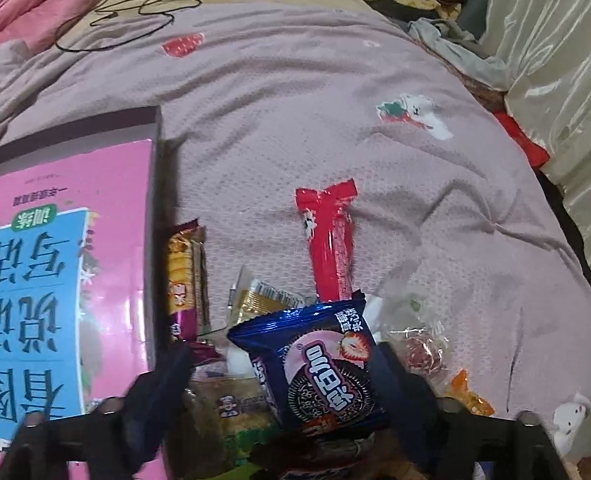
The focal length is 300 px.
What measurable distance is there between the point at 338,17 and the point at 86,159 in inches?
19.42

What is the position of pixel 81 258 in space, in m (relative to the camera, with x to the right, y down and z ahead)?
(-0.141, 0.009, 0.159)

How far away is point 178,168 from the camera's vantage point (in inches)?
8.34

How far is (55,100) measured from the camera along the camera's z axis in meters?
0.236

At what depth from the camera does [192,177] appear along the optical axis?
0.209 meters

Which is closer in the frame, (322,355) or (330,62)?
(322,355)

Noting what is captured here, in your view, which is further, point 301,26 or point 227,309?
point 301,26

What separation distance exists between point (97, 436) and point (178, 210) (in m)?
0.162

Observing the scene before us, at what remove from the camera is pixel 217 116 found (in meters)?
0.239

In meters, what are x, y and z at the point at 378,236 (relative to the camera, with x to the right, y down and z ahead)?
(0.056, -0.003, 0.196)

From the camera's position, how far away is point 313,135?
0.244 metres

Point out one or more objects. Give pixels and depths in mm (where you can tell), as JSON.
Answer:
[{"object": "purple-gold bar", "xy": [184, 275], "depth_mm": 157}, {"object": "black cable", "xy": [131, 10]}, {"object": "mauve bedspread", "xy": [338, 97], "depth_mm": 281}, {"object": "dark shallow box", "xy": [49, 150], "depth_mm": 186}, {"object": "red bar", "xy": [331, 240], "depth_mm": 159}, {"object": "cream curtain", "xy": [587, 82]}]

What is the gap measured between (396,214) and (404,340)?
0.300 ft

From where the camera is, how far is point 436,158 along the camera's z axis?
0.246 meters

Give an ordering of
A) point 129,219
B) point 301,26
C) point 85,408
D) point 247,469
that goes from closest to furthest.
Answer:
point 247,469 → point 85,408 → point 129,219 → point 301,26

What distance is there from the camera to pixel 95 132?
196 millimetres

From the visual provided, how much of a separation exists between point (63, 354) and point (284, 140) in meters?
0.226

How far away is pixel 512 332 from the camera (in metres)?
0.194
